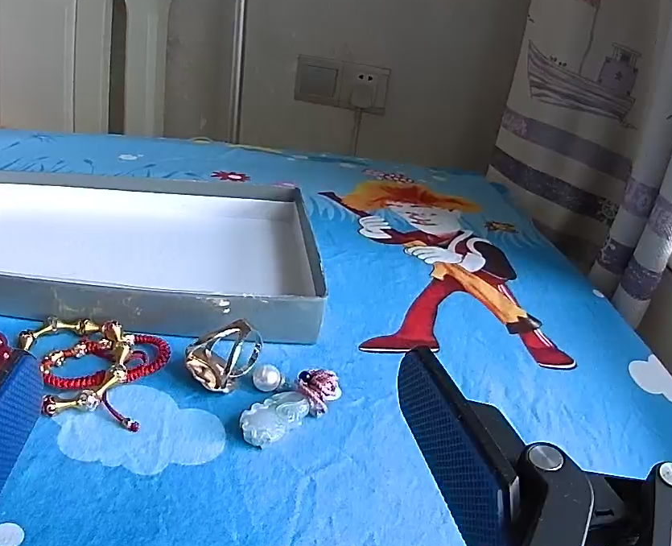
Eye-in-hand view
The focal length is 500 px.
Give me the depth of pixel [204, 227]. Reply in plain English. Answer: That's 391 millimetres.
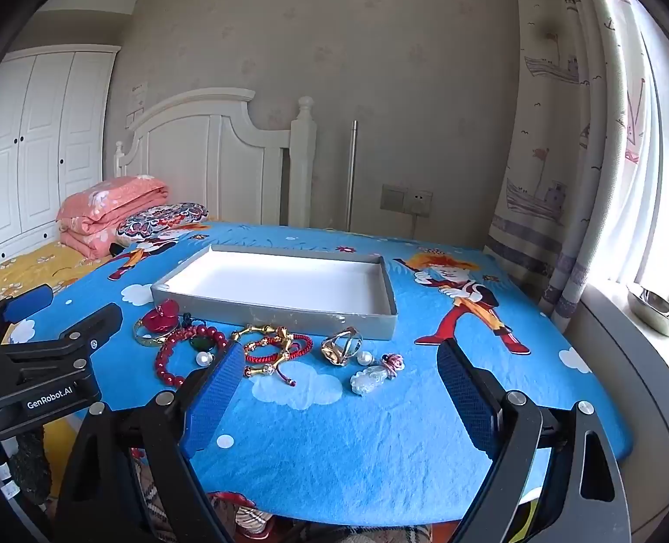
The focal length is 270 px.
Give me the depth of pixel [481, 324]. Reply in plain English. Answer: That's 313 millimetres.
